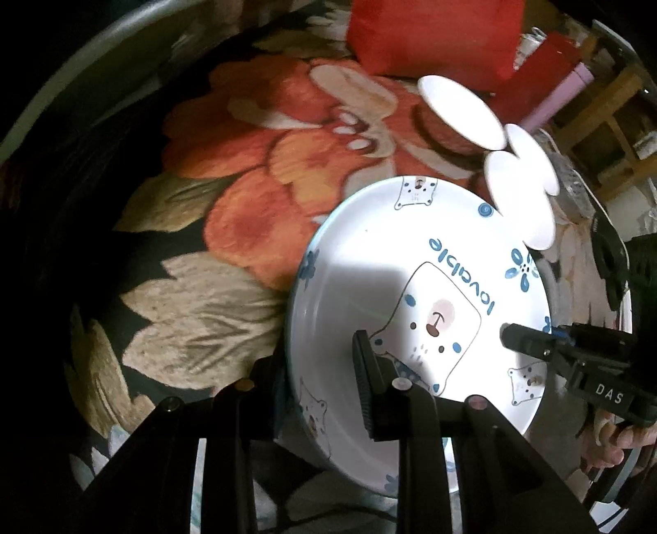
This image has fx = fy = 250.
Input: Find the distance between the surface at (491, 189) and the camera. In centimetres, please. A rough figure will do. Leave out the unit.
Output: 17
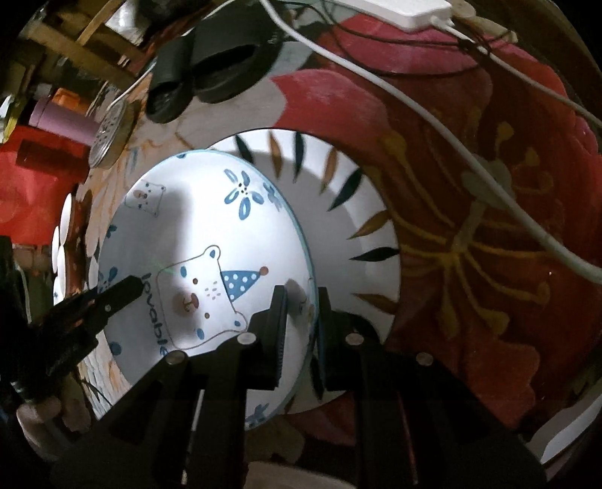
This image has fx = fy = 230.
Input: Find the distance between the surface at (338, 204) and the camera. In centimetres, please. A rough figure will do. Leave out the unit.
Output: 13
